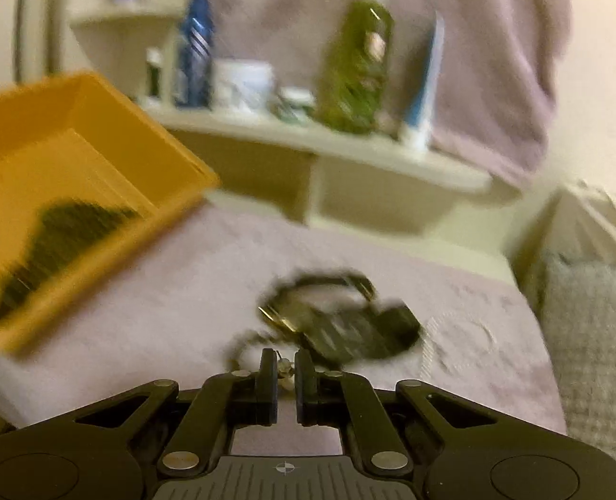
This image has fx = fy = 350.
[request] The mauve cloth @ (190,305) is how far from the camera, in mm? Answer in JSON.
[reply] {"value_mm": 241}
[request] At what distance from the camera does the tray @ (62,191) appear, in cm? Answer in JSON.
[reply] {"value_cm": 27.6}
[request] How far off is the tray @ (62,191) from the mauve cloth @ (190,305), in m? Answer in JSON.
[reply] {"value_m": 0.183}
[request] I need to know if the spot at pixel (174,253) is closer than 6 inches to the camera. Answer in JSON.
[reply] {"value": false}
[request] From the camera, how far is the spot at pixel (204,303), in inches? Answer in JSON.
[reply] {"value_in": 9.7}
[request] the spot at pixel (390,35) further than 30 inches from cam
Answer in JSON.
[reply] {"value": false}
